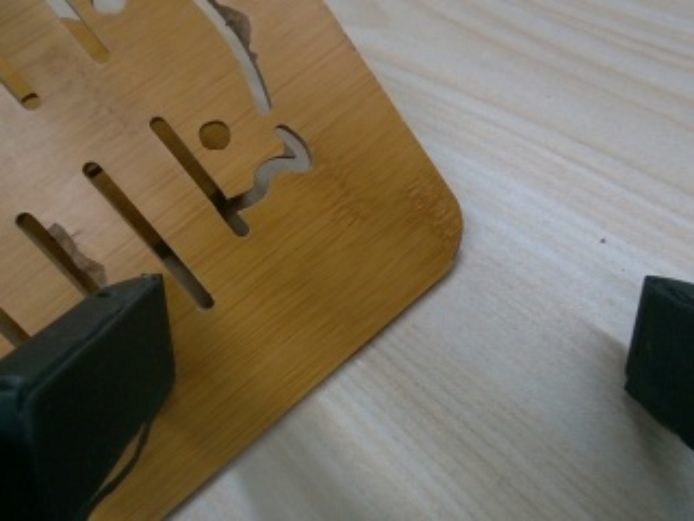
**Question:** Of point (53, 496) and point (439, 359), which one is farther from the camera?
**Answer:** point (439, 359)

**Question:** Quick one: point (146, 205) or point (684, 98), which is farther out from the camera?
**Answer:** point (684, 98)

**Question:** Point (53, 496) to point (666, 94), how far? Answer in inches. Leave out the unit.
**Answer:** 6.3

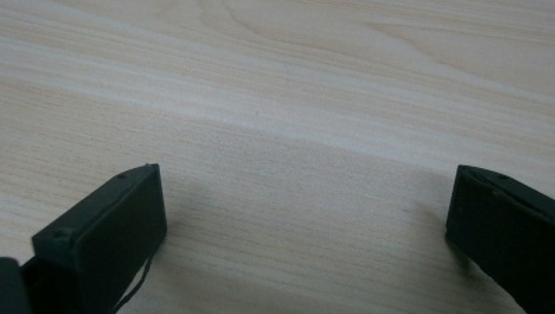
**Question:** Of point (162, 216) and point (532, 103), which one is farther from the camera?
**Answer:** point (532, 103)

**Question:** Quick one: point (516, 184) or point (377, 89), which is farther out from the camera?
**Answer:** point (377, 89)

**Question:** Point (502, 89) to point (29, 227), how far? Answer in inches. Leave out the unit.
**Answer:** 7.4

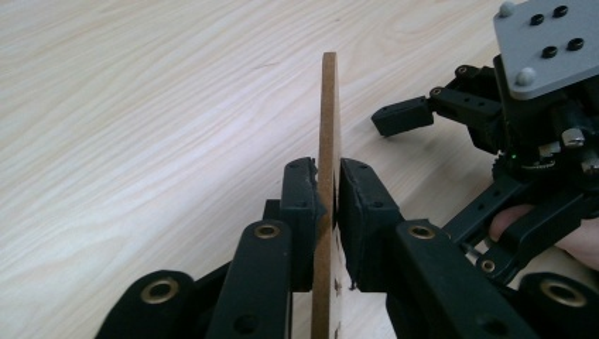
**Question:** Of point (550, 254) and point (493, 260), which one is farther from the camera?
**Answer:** point (550, 254)

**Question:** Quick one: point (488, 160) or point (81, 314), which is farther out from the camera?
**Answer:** point (488, 160)

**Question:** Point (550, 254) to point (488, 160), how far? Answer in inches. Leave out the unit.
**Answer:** 3.2

